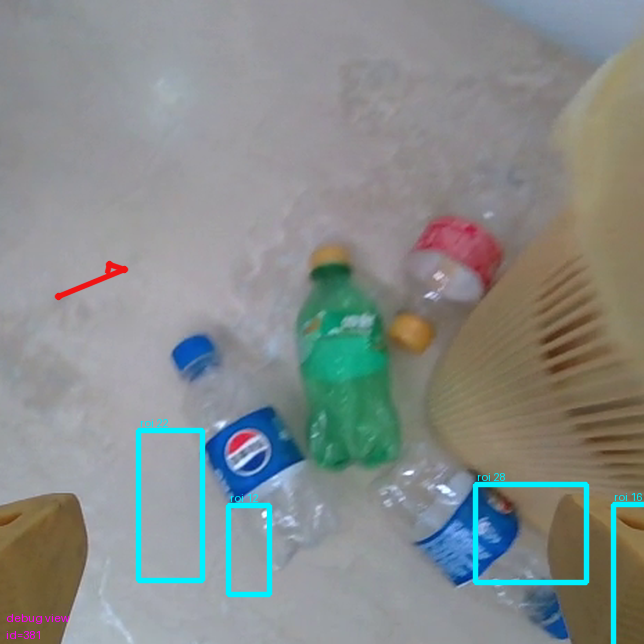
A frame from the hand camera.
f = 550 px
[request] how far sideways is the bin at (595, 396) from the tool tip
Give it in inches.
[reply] 3.7 in to the right or so.
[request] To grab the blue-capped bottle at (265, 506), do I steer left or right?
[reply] From what I can see, left.
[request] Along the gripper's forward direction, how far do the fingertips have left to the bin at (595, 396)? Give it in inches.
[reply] Approx. 3.5 in.
